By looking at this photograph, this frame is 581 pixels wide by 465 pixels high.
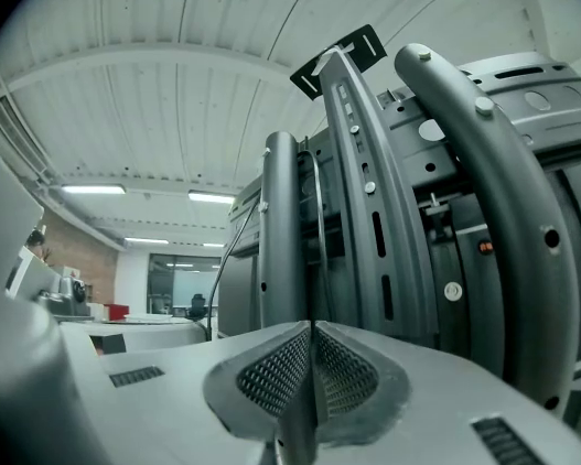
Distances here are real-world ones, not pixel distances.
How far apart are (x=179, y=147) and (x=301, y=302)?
2.379m

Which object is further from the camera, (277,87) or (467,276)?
(277,87)

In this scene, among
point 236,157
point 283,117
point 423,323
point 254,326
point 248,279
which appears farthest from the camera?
point 236,157

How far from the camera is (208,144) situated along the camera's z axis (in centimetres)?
180.6

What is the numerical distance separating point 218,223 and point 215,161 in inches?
84.90

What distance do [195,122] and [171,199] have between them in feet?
6.197

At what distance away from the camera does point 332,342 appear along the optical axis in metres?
0.085

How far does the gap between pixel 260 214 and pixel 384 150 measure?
0.153 metres

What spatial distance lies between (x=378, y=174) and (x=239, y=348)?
0.174m

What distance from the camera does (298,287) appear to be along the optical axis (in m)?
0.160

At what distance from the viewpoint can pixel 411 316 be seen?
96mm

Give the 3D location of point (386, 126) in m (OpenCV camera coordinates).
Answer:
(0.103, -0.122, 0.150)

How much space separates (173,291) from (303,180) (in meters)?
6.085

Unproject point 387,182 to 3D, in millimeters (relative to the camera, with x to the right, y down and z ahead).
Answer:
(89, -48, 135)

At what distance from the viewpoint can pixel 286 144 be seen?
0.224 m

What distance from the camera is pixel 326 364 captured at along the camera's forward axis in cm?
8.6

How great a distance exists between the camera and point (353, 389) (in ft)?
0.208

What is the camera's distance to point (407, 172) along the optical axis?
127mm

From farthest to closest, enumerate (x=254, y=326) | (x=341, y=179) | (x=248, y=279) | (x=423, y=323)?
(x=248, y=279) > (x=254, y=326) > (x=341, y=179) > (x=423, y=323)

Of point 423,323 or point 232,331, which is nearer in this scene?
point 423,323

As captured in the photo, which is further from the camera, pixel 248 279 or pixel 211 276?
pixel 211 276

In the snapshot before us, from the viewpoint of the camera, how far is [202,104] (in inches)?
52.08

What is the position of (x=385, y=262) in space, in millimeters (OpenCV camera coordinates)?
(78, 25, 122)
